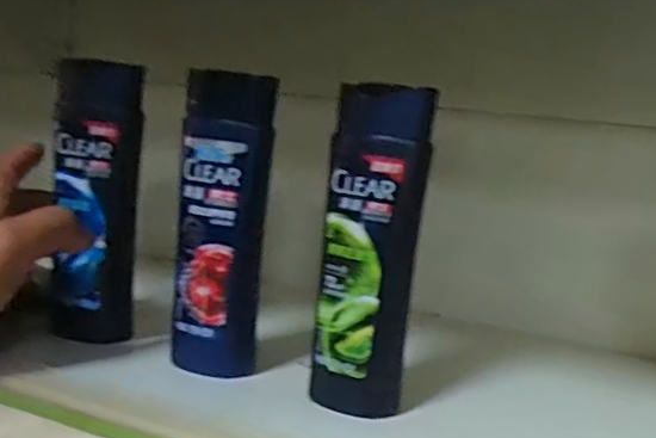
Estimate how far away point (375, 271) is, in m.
0.350
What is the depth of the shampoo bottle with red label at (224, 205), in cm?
40.7
